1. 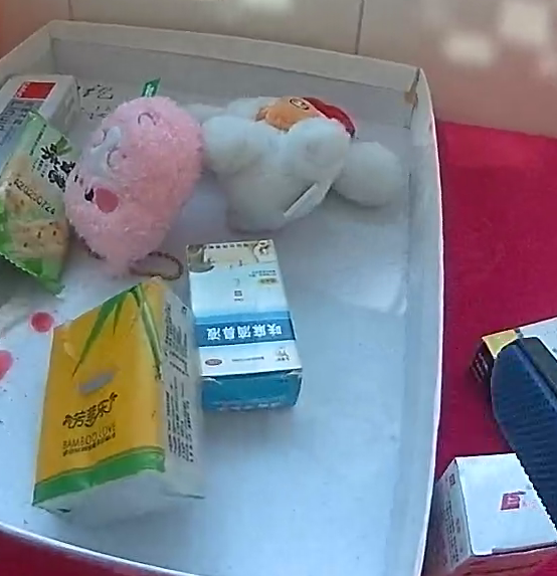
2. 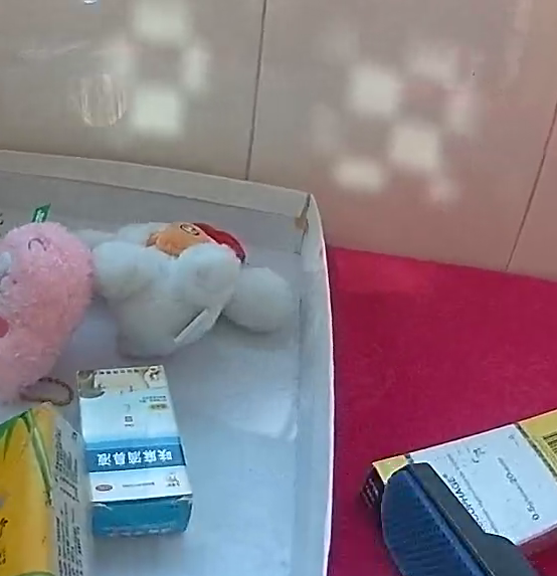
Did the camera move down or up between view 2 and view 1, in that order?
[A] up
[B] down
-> B
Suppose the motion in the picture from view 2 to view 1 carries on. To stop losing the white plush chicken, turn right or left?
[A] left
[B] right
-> B
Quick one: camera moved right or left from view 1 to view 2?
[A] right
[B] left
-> A
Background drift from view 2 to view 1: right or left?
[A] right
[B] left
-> A
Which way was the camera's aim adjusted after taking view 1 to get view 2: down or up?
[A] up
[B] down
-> A
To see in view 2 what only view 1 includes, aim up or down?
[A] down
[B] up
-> A
